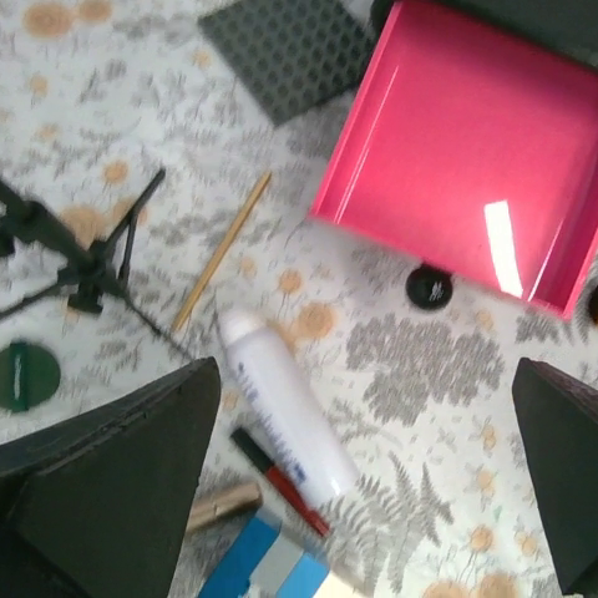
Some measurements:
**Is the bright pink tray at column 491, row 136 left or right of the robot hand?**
Right

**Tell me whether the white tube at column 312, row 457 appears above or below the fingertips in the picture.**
Below

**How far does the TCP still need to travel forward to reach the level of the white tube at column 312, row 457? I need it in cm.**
7.5 cm

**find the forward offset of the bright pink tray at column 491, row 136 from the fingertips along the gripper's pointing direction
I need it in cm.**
23.1 cm

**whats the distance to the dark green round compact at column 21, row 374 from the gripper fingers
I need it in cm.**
34.8 cm

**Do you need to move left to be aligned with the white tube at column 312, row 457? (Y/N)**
Y

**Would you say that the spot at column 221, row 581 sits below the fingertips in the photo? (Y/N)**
Y

